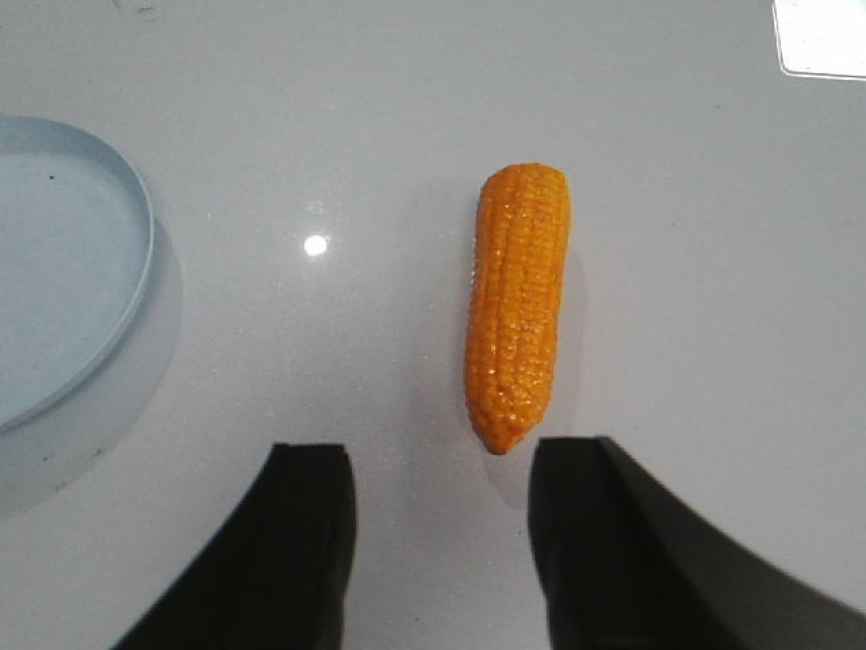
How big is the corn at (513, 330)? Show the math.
Actual span ≈ 13.2 cm
Edges: (503, 453), (528, 164)
Span in pixels = √((528 − 503)² + (453 − 164)²) = 290 px
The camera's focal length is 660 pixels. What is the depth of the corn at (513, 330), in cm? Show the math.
Distance from the camera = focal length × actual span ÷ span in pixels = 660 × 13.2 ÷ 290 = 30.0 cm
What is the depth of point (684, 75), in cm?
38.8
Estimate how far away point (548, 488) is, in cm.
9.9
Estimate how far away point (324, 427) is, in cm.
30.4
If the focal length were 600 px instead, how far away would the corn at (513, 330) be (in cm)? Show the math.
Distance from the camera = focal length × actual span ÷ span in pixels = 600 × 13.2 ÷ 290 = 27.3 cm
